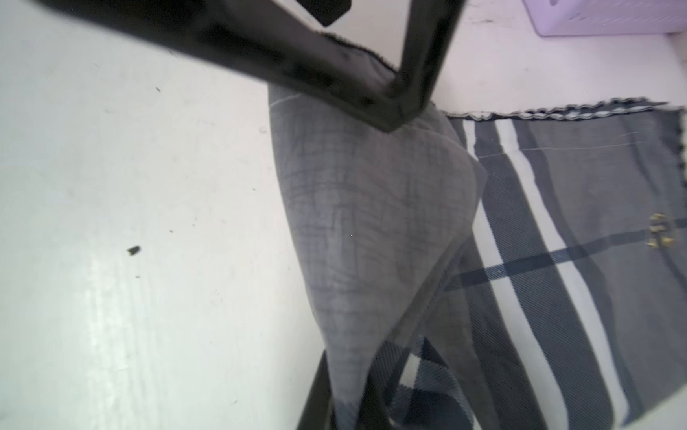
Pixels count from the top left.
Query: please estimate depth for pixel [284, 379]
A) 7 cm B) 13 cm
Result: B
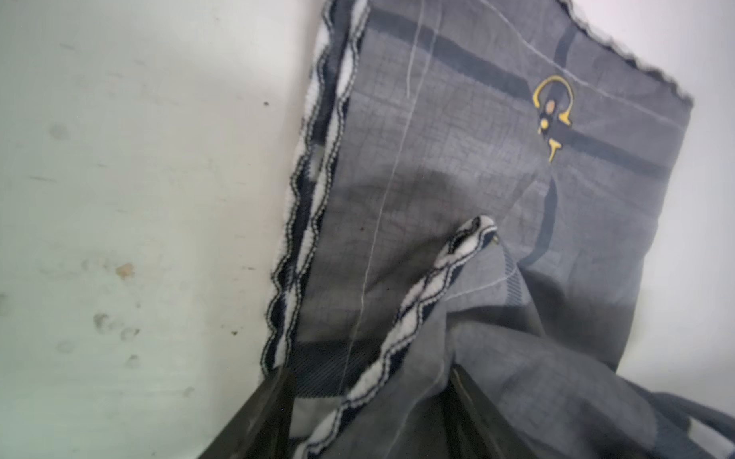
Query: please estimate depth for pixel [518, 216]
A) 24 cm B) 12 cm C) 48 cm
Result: B
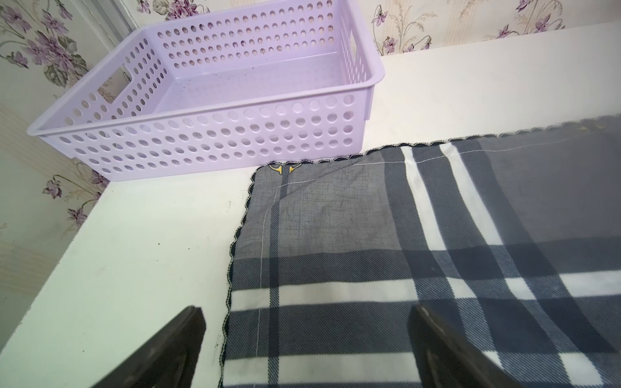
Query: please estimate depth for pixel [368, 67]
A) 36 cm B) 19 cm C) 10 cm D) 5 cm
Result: B
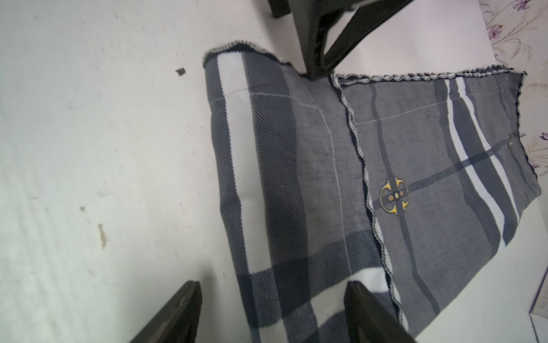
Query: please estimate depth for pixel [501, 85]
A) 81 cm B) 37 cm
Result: B
